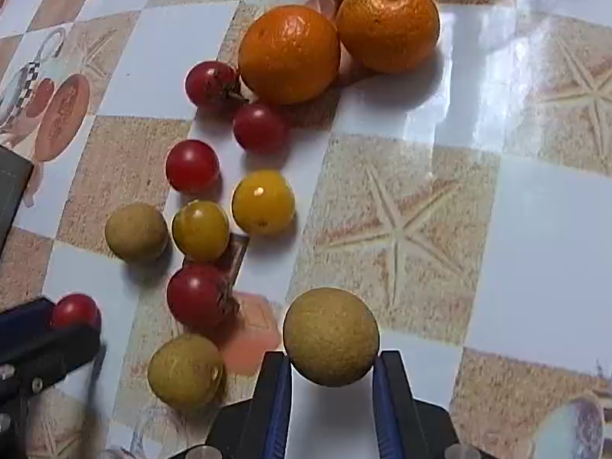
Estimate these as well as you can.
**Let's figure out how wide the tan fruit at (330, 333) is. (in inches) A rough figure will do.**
1 inch.

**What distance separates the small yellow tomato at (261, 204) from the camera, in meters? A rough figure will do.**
0.16 meters.

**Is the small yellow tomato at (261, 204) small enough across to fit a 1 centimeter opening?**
Nope.

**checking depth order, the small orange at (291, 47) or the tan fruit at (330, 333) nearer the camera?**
The tan fruit.

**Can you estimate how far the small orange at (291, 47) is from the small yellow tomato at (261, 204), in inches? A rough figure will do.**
2 inches.

